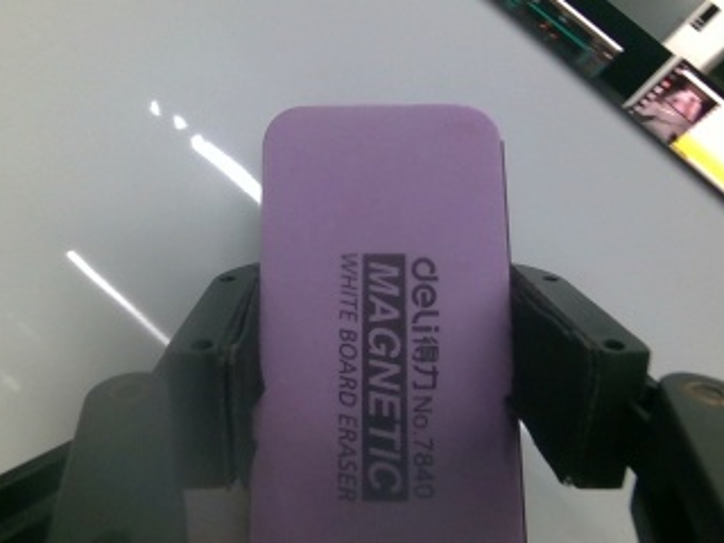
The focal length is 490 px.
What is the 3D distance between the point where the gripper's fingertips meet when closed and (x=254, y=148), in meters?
0.054

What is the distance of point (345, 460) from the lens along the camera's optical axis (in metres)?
0.084

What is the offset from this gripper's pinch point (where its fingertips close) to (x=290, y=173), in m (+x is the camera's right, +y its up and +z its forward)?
(-0.016, 0.026, -0.023)

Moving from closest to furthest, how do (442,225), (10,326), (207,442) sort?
(207,442), (442,225), (10,326)

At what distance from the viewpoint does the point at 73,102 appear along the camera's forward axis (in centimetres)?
12.2

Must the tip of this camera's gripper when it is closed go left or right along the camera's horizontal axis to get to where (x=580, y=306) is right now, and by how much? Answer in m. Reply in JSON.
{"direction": "right", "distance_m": 0.032}

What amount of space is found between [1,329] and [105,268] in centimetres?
2.7

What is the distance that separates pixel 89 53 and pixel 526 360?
130 mm

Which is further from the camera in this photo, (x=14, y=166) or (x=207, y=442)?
(x=14, y=166)

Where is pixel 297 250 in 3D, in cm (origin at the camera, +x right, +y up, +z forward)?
(-1.2, 0.4, 8.7)

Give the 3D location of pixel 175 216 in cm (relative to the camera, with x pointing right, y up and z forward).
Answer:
(-4.7, 1.4, 12.0)

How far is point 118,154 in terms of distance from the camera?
0.121m

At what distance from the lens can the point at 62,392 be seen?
0.359ft

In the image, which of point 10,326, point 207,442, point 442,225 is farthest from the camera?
point 10,326

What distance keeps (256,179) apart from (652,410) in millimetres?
97

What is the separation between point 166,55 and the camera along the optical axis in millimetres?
128

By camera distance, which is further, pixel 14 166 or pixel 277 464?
pixel 14 166

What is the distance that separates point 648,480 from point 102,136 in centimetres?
13.3

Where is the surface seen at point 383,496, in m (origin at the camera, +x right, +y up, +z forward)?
(0.004, -0.038, 0.084)

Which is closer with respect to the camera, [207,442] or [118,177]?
[207,442]

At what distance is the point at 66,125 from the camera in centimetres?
12.1

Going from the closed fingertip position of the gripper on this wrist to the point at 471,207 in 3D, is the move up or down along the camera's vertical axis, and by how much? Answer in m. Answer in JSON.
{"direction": "up", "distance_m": 0.020}

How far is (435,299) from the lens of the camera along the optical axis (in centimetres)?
8.7

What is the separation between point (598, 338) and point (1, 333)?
0.124 meters

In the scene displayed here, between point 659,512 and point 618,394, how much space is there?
0.60 inches

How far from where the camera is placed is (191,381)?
0.218 ft

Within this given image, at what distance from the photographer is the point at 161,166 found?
12.2cm
